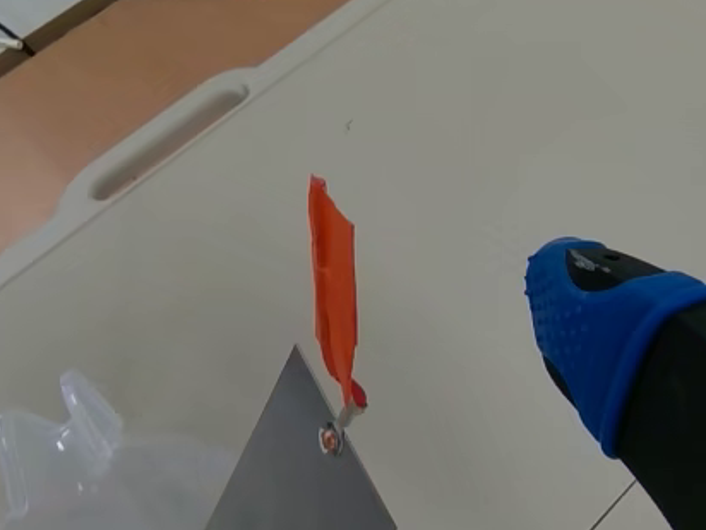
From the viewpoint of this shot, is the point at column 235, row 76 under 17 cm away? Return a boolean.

false

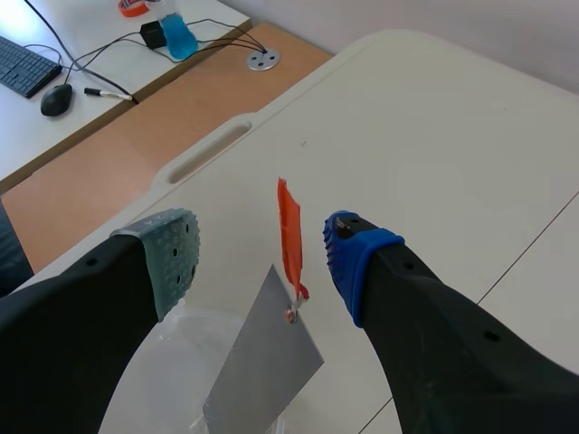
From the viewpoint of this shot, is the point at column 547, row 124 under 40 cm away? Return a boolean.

true

